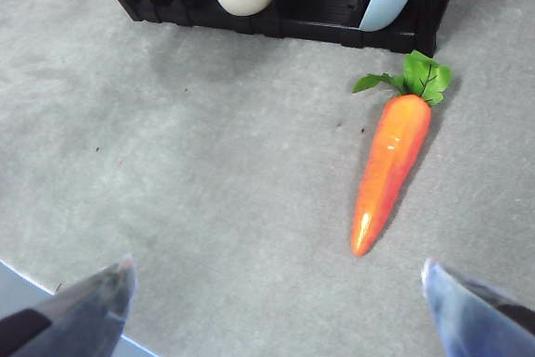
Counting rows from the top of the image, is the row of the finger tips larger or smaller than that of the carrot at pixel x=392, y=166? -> The row number is larger for the finger tips.
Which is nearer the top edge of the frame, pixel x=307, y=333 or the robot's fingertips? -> The robot's fingertips are closer to the top edge than pixel x=307, y=333.
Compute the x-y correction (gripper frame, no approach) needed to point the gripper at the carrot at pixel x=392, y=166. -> In gripper coordinates, pointing the fingers straight at the carrot at pixel x=392, y=166 calls for a shift of 9 centimetres to the right and 3 centimetres down.
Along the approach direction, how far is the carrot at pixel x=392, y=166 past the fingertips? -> Only counting the approach direction, the carrot at pixel x=392, y=166 is forward of the fingertip plane by 21 centimetres.
